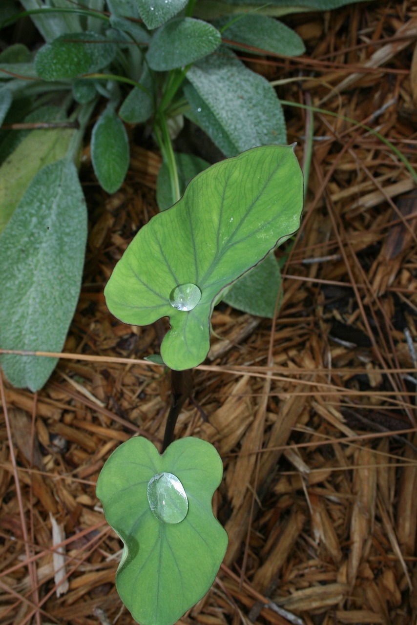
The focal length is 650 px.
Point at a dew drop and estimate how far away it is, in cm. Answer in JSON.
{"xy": [167, 498], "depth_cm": 25.2}
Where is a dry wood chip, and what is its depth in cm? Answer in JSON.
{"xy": [361, 508], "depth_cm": 34.5}
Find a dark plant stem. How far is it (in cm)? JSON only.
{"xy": [177, 401], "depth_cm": 28.4}
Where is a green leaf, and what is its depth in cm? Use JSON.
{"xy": [205, 247], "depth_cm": 24.7}
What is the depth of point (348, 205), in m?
0.402
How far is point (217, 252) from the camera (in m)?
0.246
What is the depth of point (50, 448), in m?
0.362
